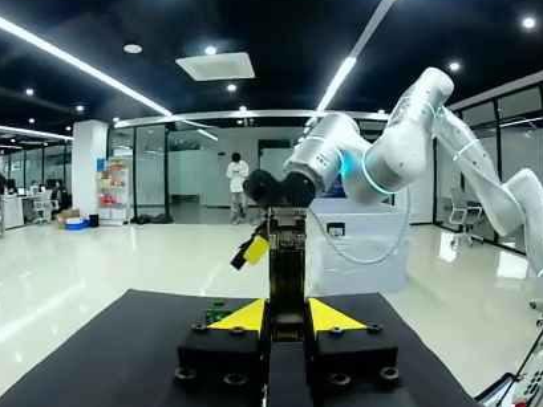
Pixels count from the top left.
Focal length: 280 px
Query: What's the depth to point x=215, y=150 in feet? Reply in plain English.
Result: The camera sees point x=215, y=150 at a depth of 19.0 feet.
Query: How far is point x=65, y=287 away from point x=448, y=51 in feet? Reply in plain English.
Result: Measured point to point, point x=65, y=287 and point x=448, y=51 are 17.5 feet apart.
Query: How far off is point x=448, y=51 from whoever took this picture in feet? Reply in plain English.
Result: Point x=448, y=51 appears at a camera distance of 8.9 feet.
Query: For this image, determine the depth of point x=80, y=214. Answer in feet. Reply in plain English.
Result: Judging by eye, point x=80, y=214 is 16.8 feet from the camera.
Query: I'd like the distance from the camera to point x=65, y=287. Answer in feet. Reply in plain English.
Result: The z-distance from the camera to point x=65, y=287 is 7.4 feet.
Query: Looking at this photo, what's the depth of point x=526, y=118 in feet? Reply in plain English.
Result: The distance between the lens and point x=526, y=118 is 8.9 feet.
Query: Estimate the distance from the camera to point x=146, y=202. Answer in feet. Reply in plain English.
Result: In camera coordinates, point x=146, y=202 has a depth of 18.5 feet.
Query: What distance is point x=254, y=141 from the camera at in feet? Reply in plain English.
Result: The z-distance from the camera to point x=254, y=141 is 19.1 feet.
